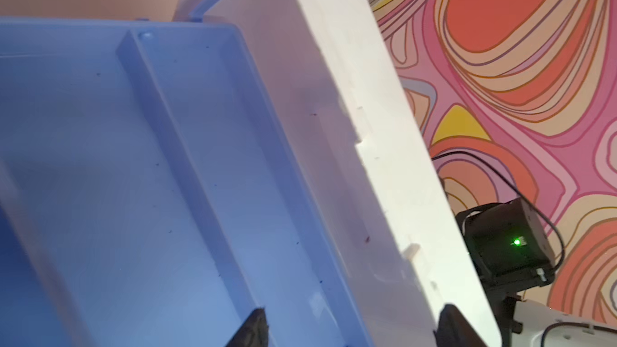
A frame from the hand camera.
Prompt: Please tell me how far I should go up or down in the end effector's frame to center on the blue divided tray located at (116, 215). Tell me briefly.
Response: Moving 0.7 cm up aligns it.

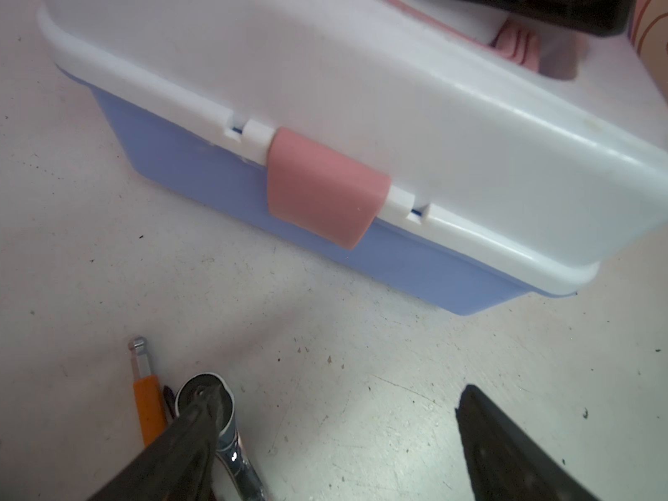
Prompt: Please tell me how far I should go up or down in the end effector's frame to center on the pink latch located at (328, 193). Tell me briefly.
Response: Moving 5.7 cm up aligns it.

